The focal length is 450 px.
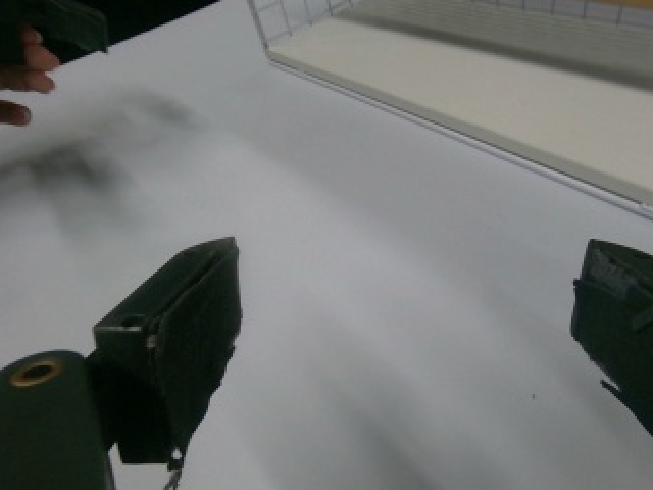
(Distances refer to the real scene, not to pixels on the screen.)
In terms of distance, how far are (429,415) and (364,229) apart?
0.104m

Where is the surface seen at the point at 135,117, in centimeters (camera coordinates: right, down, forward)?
(-16.2, -10.9, 39.2)

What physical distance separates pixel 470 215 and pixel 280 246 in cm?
10.0

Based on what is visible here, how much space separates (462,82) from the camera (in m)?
0.289

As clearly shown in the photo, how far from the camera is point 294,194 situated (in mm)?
267

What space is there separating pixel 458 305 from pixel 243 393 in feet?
0.316

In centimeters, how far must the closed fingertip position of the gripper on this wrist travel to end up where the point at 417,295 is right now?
8.9

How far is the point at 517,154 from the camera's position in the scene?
0.786ft

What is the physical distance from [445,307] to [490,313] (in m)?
0.019

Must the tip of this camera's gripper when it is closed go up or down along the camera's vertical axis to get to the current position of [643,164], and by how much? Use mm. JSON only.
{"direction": "up", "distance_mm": 45}

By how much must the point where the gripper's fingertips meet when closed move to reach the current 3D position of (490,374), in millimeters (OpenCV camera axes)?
(44, 43, 52)

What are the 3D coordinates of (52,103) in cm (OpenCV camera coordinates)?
(-26.7, -13.9, 45.5)

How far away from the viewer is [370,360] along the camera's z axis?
0.588 feet

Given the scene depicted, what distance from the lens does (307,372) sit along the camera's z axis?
18.2 cm

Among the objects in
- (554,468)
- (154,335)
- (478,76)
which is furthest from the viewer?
(478,76)

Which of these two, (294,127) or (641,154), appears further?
(294,127)

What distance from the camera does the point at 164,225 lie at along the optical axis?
0.275m

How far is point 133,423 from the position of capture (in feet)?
0.224

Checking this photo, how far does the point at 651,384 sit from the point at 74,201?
0.340 meters

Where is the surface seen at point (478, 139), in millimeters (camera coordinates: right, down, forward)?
(91, -63, 257)

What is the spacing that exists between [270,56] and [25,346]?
0.296m

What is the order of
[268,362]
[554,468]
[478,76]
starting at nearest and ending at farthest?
[554,468]
[268,362]
[478,76]

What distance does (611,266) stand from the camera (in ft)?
0.260

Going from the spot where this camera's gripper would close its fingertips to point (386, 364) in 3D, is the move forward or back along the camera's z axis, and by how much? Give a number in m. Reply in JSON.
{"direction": "forward", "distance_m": 0.065}

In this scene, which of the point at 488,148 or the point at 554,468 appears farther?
the point at 488,148

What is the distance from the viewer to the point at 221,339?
8.5 centimetres

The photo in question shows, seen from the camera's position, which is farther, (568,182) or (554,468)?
(568,182)
